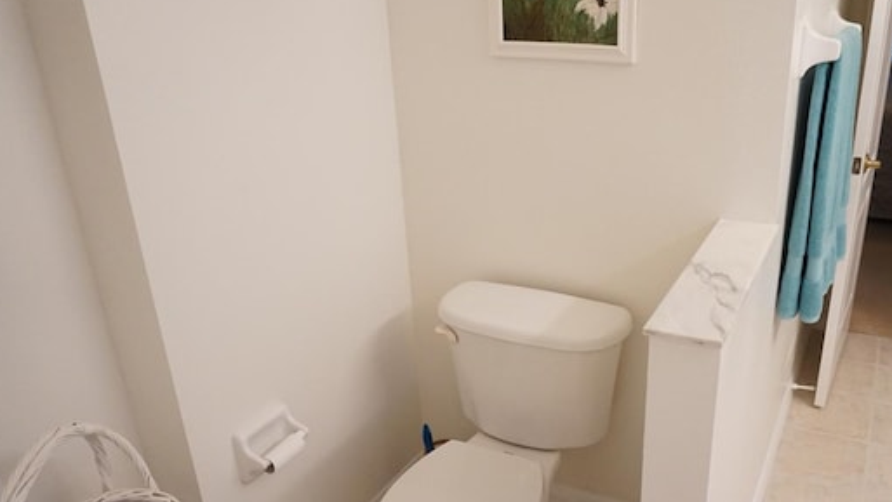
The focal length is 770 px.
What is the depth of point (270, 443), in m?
1.640
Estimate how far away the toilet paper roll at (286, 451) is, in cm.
162.8
